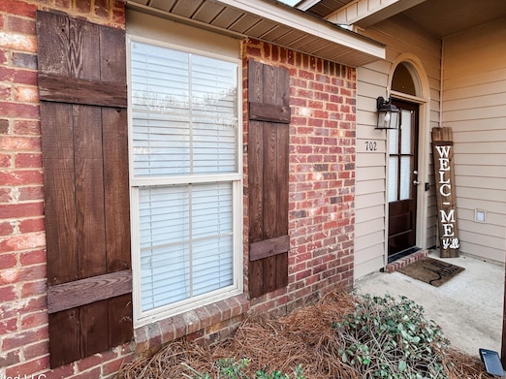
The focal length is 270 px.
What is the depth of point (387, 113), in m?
2.84
